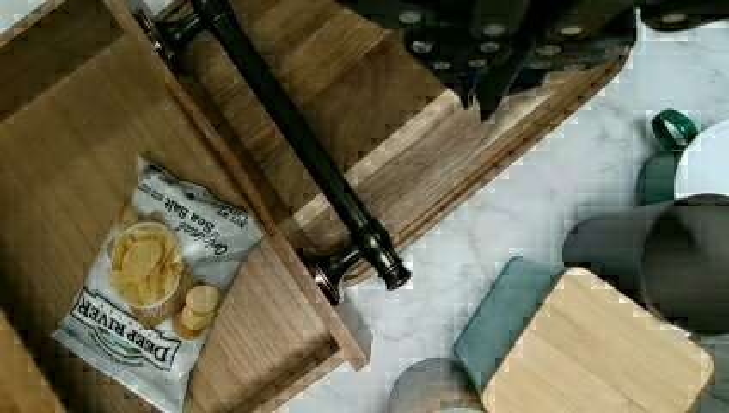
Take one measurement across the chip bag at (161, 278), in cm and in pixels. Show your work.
True span ≈ 17.4 cm
Endpoints: (114, 377), (204, 190)
Span in the image = √((204 − 114)² + (377 − 190)²) = 208 px
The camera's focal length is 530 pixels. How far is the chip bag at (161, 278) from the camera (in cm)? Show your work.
Depth = focal length × true span / span in the image = 530 × 17.4 / 208 = 44.3 cm
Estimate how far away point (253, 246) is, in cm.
45.6
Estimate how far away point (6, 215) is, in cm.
48.1
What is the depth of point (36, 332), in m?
0.476
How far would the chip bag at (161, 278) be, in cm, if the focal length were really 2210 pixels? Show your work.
Depth = focal length × true span / span in the image = 2210 × 17.4 / 208 = 184.9 cm
